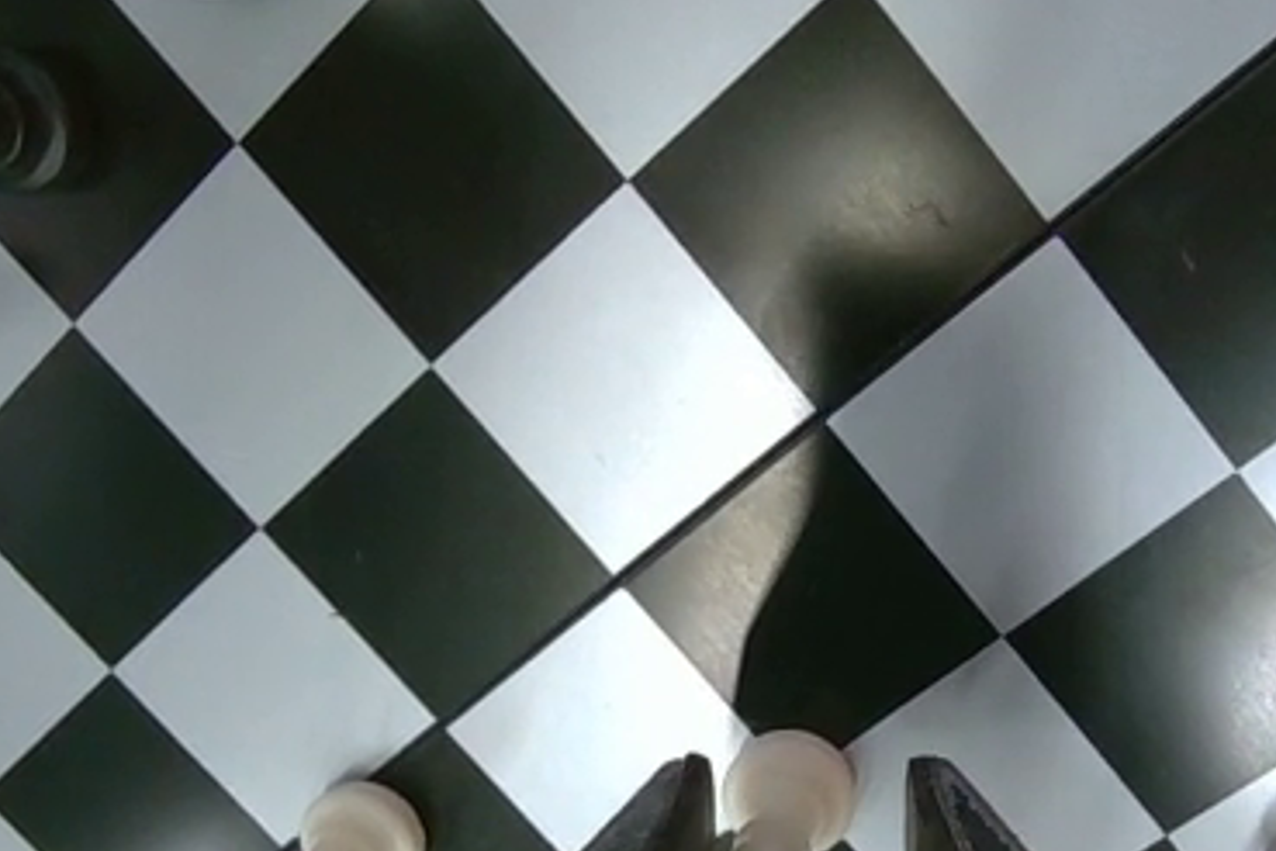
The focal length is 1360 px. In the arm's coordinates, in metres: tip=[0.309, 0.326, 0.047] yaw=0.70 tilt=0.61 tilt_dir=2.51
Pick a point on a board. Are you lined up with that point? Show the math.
Board: at (987, 271)
Going straight down, the gripper lands at: (825, 749)
Error right in the picture: about 0.017 m
Error up in the picture: about 0.054 m
Picture right, in the arm's axes = (cos(yaw), sin(yaw)) = (cos(0.70), sin(0.70)) = (0.765, 0.644)
Picture up, in the arm's axes = (-sin(yaw), cos(yaw)) = (-0.644, 0.765)
Move = error right * picture right + error up * picture up = 0.017 * (0.765, 0.644) + 0.054 * (-0.644, 0.765) = (-0.022, 0.052) m
Goal = tip + move = (0.309, 0.326) + (-0.022, 0.052) = (0.287, 0.378) m
Distance to move = sqrt((-0.022)^2 + 0.052^2) = 0.056 m
Lined up (within 0.02 m)? 0.056 >= 0.02, so no
